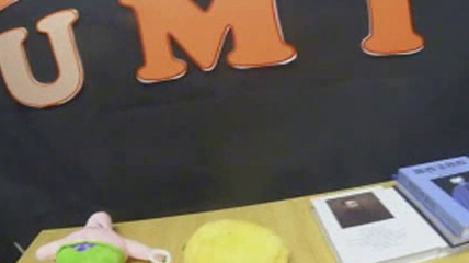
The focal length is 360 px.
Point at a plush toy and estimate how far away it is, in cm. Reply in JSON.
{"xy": [93, 251], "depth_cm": 54.4}
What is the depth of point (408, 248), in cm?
55.6
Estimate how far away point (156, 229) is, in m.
0.77
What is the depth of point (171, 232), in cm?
75.6
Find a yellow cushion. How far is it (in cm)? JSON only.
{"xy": [235, 251], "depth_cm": 50.4}
